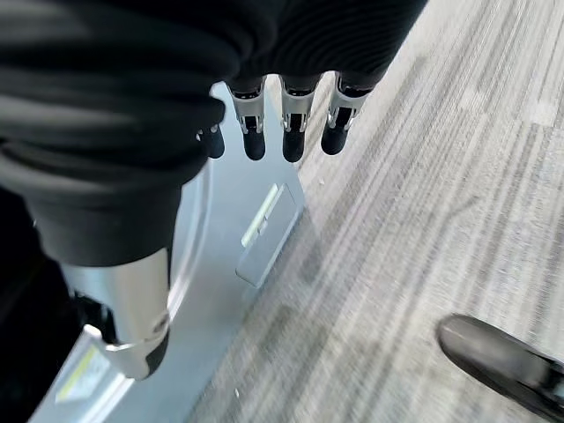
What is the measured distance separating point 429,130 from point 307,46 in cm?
49.8

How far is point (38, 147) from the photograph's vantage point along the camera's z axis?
4.5 cm

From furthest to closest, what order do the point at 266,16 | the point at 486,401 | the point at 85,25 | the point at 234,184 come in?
the point at 486,401
the point at 234,184
the point at 266,16
the point at 85,25

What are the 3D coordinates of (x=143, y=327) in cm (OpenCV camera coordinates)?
(-3.5, 2.9, 7.8)

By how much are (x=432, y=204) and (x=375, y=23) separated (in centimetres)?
42.2

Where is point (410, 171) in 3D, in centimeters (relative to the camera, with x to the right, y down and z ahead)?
(23.4, -8.8, 46.1)

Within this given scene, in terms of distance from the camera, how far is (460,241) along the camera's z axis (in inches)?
15.79

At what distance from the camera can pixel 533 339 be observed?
334 millimetres

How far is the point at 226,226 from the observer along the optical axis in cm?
26.5

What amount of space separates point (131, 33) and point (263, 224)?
289 millimetres

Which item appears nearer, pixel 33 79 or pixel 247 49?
pixel 33 79

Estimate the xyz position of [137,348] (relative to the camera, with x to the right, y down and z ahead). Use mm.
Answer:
(-39, 37, 84)

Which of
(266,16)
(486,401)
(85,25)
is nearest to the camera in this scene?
(85,25)

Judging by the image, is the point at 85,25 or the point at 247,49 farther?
the point at 247,49

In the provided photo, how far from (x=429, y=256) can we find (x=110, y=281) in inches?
17.11

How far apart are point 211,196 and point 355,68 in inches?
6.48

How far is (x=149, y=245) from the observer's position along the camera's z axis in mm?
60

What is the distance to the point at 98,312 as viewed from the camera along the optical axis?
0.07m

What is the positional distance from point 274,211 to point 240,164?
105mm

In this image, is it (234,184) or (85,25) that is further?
(234,184)

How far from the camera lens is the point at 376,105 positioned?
53.6 cm

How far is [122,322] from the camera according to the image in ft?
0.24

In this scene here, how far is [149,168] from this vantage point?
0.160 ft
